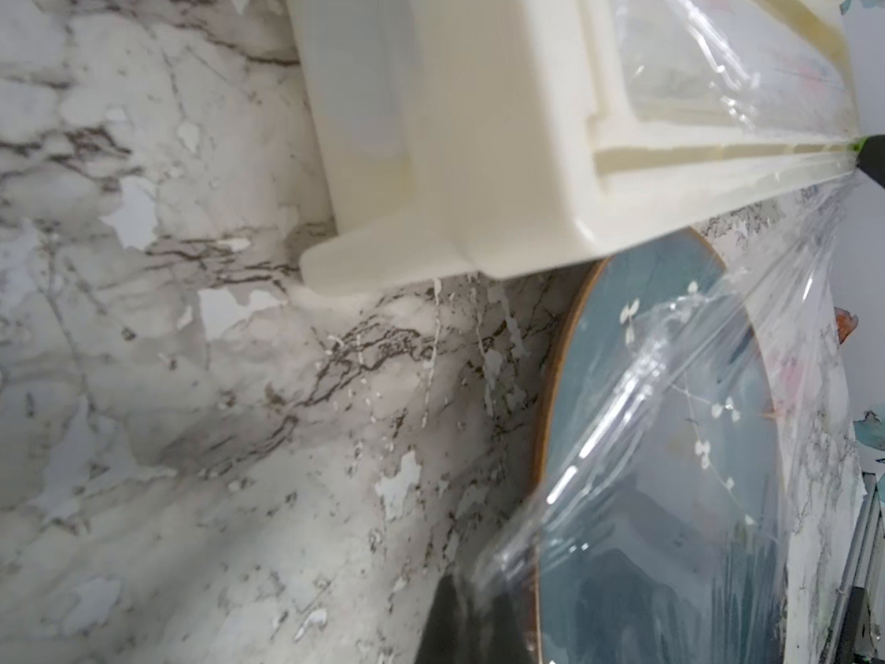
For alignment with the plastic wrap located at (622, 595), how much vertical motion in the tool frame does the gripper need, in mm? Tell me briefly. Roughly 82 mm down.
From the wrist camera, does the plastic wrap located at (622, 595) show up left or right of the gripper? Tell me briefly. Confirmed: right.
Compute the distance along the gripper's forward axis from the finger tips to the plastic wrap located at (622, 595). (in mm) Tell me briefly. Around 58 mm forward.
